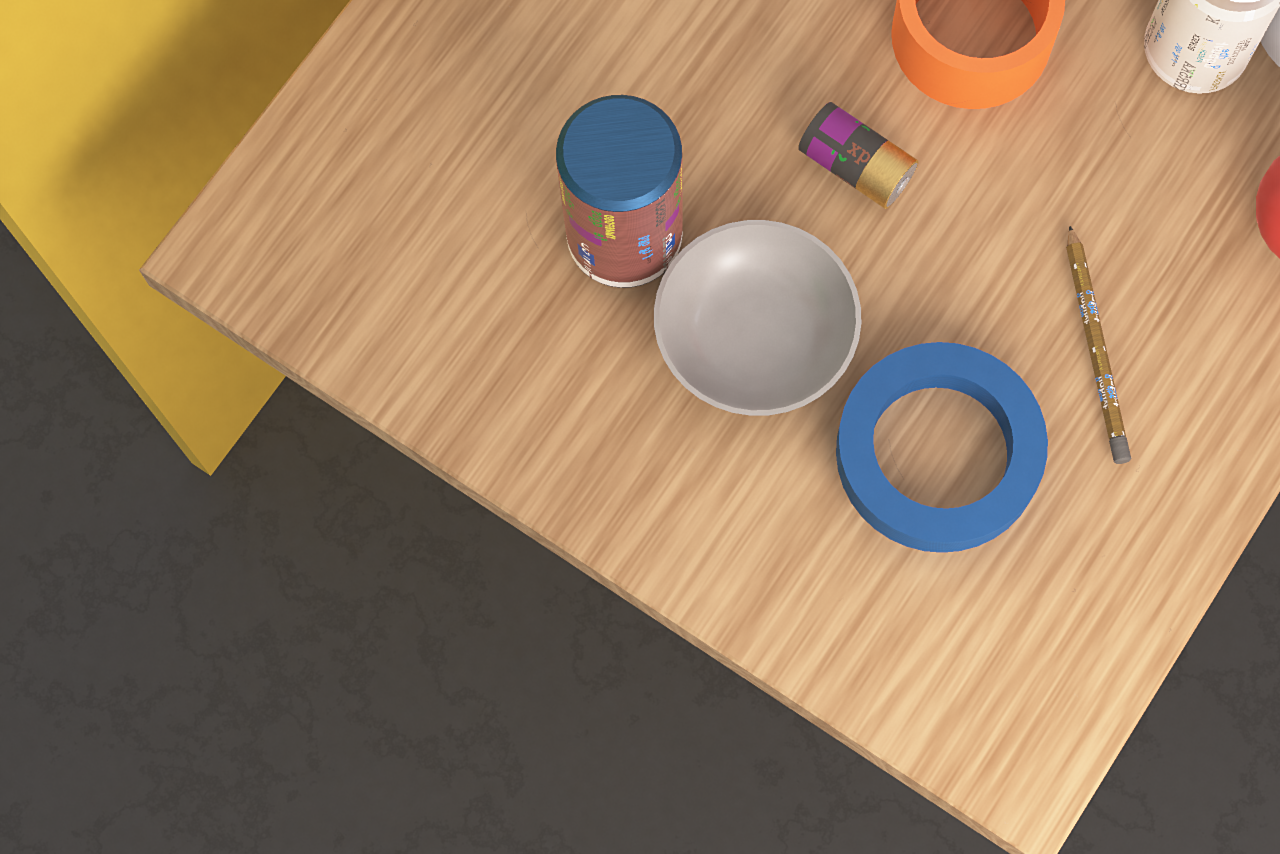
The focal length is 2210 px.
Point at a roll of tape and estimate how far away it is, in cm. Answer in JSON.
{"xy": [966, 379], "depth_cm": 121.1}
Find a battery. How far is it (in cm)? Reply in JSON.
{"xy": [858, 155], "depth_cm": 124.2}
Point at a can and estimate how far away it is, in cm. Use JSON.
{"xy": [621, 189], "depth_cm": 114.1}
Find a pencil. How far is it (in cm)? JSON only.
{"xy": [1097, 350], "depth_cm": 123.0}
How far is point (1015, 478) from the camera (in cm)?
119.4
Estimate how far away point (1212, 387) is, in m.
1.232
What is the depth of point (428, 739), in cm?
180.1
